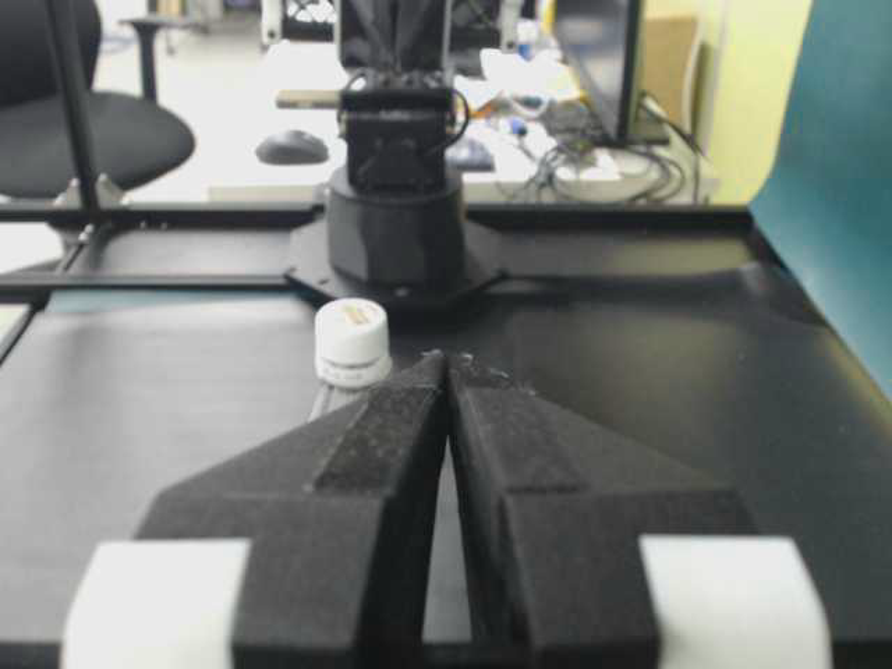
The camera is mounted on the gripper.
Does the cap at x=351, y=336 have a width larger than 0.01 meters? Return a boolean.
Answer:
true
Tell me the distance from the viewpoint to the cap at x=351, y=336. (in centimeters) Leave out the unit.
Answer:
38.0
